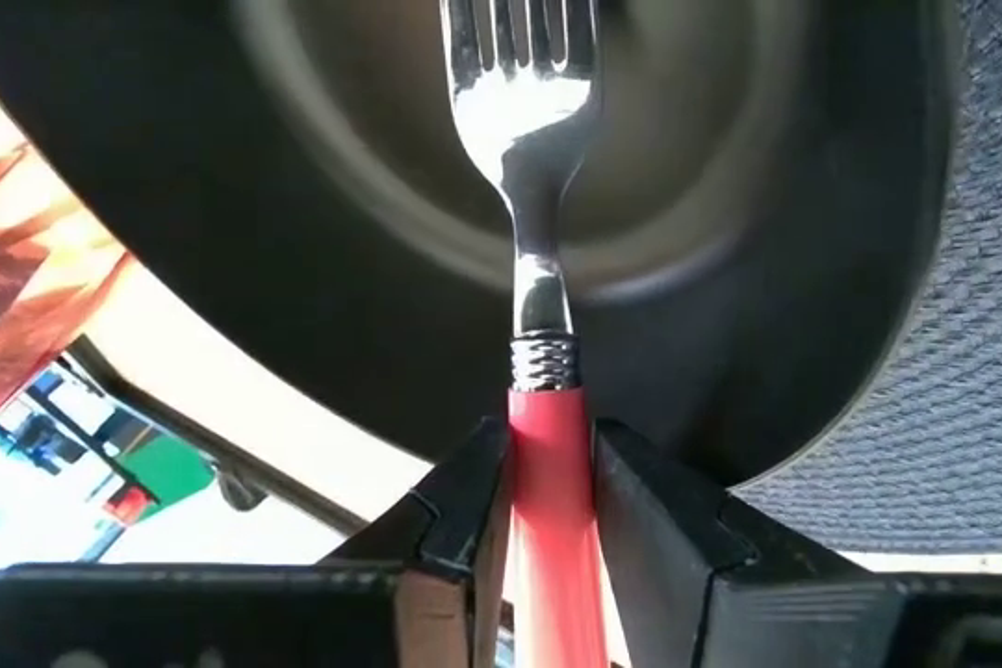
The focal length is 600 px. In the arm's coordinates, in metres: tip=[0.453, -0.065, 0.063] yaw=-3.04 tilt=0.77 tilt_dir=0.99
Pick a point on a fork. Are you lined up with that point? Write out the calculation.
Fork: pixel (527, 169)
Going straight down, the gripper lands at: (669, 263)
Gap right in the image ≈ -0.022 m
Gap up in the image ≈ 0.035 m
Image right, in the arm's axes = (cos(yaw), sin(yaw)) = (cos(-3.04), sin(-3.04)) = (-0.995, -0.101)
Image up, in the arm's axes = (-sin(yaw), cos(yaw)) = (0.101, -0.995)
Move = gap right · image right + gap up · image up = -0.022 · (-0.995, -0.101) + 0.035 · (0.101, -0.995) = (0.025, -0.033) m
Target = tip + move = (0.453, -0.065) + (0.025, -0.033) = (0.478, -0.098) m
Distance to move = √(0.025² + (-0.033)²) = 0.041 m
Lined up (within 0.02 m)? 0.041 ≥ 0.02, so no
